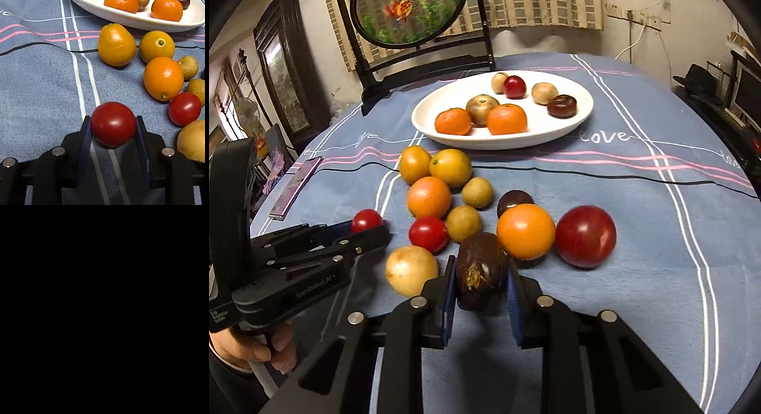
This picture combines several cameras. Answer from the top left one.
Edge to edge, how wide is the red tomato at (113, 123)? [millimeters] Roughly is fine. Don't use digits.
thirty millimetres
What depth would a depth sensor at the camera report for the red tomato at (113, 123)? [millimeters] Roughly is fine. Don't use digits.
one hundred one millimetres
